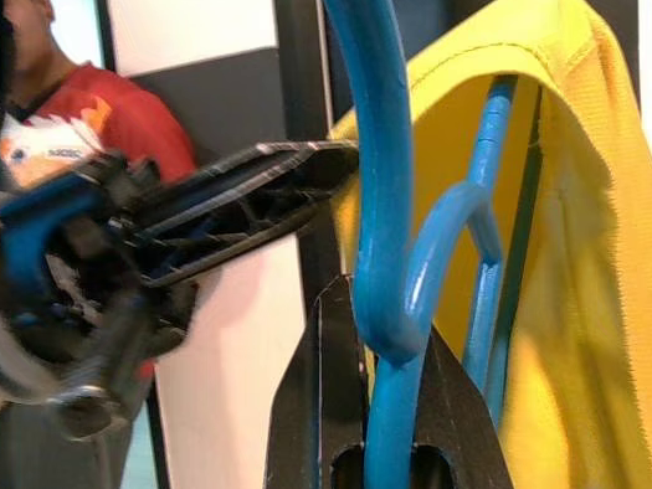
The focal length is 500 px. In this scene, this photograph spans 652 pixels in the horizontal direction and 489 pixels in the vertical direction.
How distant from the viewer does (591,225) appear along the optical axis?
0.397 feet

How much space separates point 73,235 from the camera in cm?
13.8

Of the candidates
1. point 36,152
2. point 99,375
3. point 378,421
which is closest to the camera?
point 378,421

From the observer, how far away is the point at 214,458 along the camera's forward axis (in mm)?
900

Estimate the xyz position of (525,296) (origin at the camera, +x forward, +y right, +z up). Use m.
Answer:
(0.134, 0.053, -0.013)

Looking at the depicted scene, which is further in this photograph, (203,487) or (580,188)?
(203,487)

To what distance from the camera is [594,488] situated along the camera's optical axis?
0.426 ft

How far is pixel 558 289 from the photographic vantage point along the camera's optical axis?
0.131m

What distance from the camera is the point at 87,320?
0.146 meters

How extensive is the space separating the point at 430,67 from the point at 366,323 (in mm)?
72

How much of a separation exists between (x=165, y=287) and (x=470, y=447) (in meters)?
0.106

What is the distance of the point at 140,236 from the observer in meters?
0.145

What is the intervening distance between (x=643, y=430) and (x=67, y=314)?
152 mm

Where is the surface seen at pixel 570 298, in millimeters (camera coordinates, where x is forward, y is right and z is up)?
(130, 62, -14)

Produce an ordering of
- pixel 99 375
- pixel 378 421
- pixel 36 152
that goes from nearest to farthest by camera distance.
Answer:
pixel 378 421 < pixel 99 375 < pixel 36 152

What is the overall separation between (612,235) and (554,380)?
0.041 m

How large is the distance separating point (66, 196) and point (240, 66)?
0.751m

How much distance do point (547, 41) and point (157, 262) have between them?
4.54 inches

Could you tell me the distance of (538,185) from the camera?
0.423 ft

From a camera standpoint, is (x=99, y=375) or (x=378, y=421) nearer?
(x=378, y=421)

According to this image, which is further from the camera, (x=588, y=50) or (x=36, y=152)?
(x=36, y=152)

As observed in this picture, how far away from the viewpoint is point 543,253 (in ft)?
0.431

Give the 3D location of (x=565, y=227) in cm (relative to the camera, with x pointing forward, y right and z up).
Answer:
(12.6, 6.0, 0.4)
